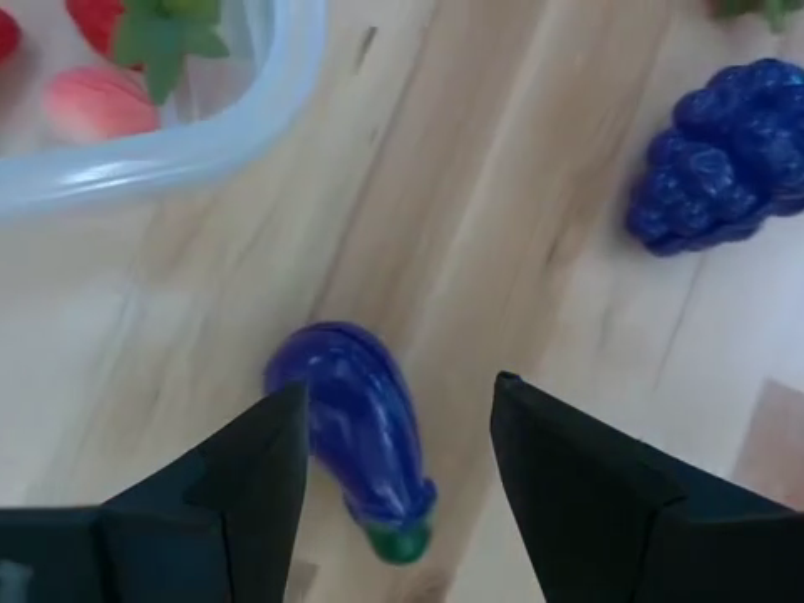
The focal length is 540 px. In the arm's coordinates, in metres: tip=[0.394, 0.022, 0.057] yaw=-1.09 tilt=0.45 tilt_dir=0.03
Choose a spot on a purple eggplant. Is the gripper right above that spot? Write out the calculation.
Purple eggplant: at (355, 417)
Going straight down, the gripper lands at: (361, 387)
Offset right in the picture ≈ -0.001 m
Offset up in the picture ≈ -0.008 m
Picture right, in the arm's axes = (cos(yaw), sin(yaw)) = (cos(-1.09), sin(-1.09)) = (0.462, -0.887)
Picture up, in the arm's axes = (-sin(yaw), cos(yaw)) = (0.887, 0.462)
Move = offset right × picture right + offset up × picture up = -0.001 × (0.462, -0.887) + (-0.008) × (0.887, 0.462) = (-0.008, -0.003) m
Target = tip + move = (0.394, 0.022) + (-0.008, -0.003) = (0.386, 0.019) m
Length of the move = √((-0.008)² + (-0.003)²) = 0.009 m
Lined up (within 0.02 m)? 0.009 < 0.02, so yes
